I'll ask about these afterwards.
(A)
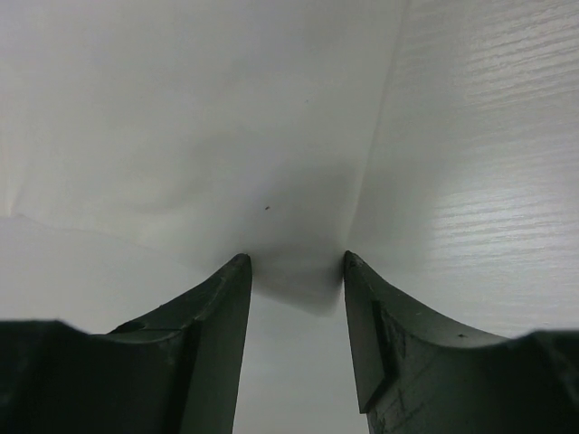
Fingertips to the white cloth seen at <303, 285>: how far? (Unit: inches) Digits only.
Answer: 1.0
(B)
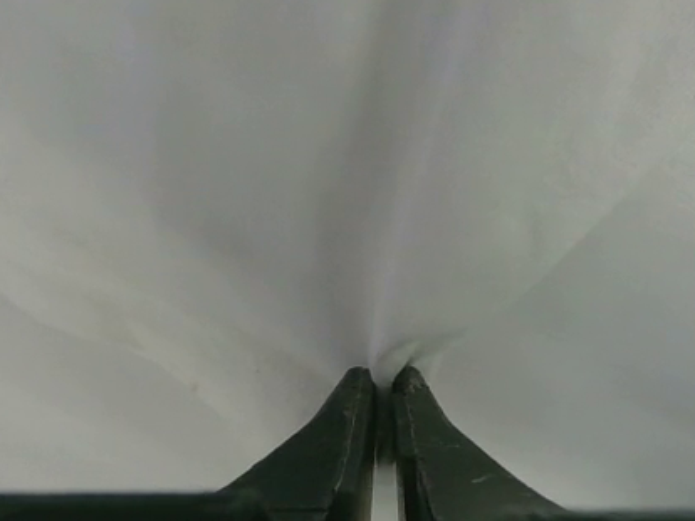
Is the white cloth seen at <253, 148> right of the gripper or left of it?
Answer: left
